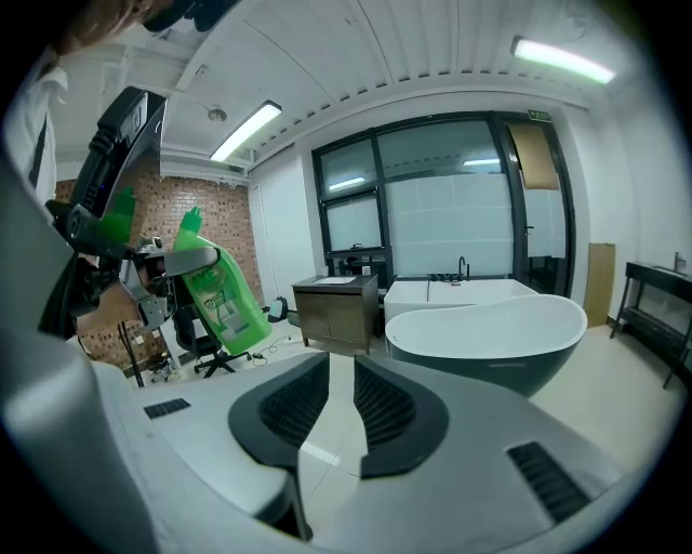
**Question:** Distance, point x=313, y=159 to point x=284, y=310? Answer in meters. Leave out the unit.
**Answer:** 2.42

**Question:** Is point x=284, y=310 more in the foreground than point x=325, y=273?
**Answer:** No.

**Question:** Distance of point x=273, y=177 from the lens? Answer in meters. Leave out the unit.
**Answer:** 2.23

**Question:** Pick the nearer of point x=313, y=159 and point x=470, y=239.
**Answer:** point x=470, y=239

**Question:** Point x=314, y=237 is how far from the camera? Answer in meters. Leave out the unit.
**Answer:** 2.19

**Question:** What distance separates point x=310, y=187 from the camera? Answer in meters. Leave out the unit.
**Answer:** 2.12

